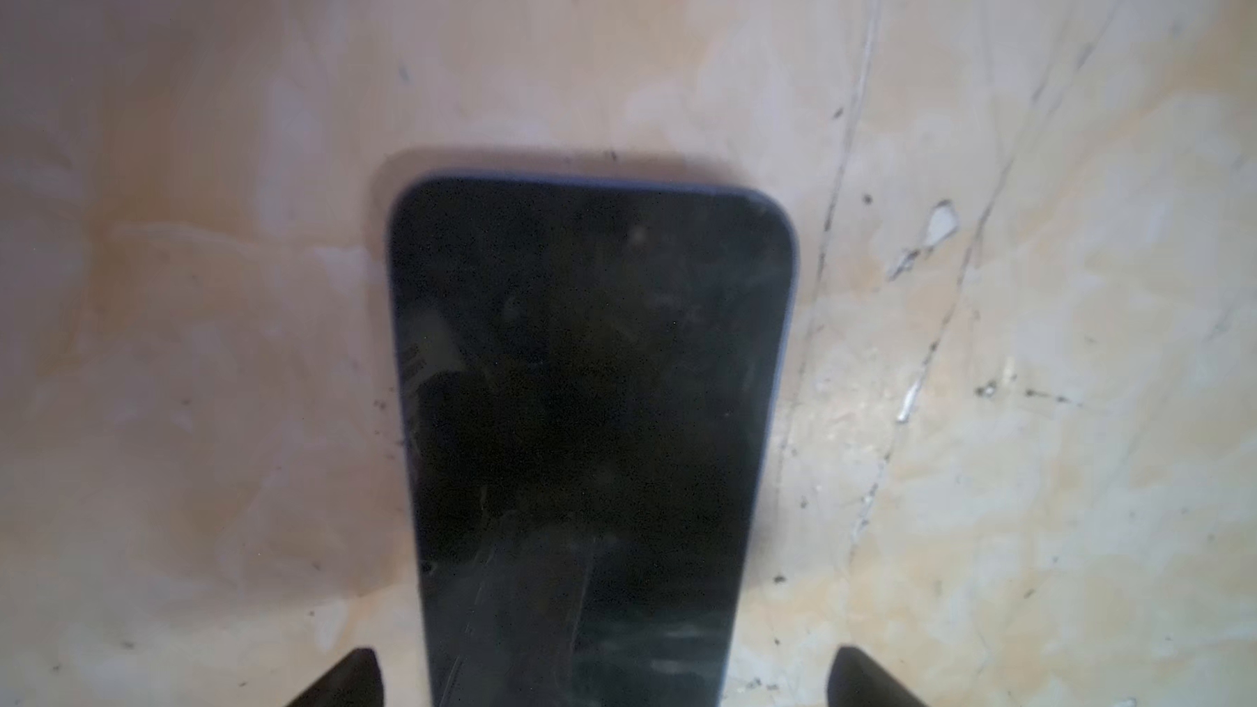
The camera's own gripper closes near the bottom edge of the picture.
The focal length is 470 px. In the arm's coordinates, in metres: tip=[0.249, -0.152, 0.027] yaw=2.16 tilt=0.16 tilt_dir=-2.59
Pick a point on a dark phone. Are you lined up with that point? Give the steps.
Dark phone: at (592, 490)
Going straight down, the gripper lands at: (599, 624)
Gap right in the image ≈ -0.001 m
Gap up in the image ≈ 0.033 m
Image right, in the arm's axes = (cos(yaw), sin(yaw)) = (cos(2.16), sin(2.16)) = (-0.556, 0.831)
Image up, in the arm's axes = (-sin(yaw), cos(yaw)) = (-0.831, -0.556)
Move = gap right · image right + gap up · image up = -0.001 · (-0.556, 0.831) + 0.033 · (-0.831, -0.556) = (-0.027, -0.019) m
New position = tip + move = (0.249, -0.152) + (-0.027, -0.019) = (0.222, -0.171) m
Length of the move = √((-0.027)² + (-0.019)²) = 0.033 m
Lined up (within 0.02 m)? 0.033 ≥ 0.02, so no
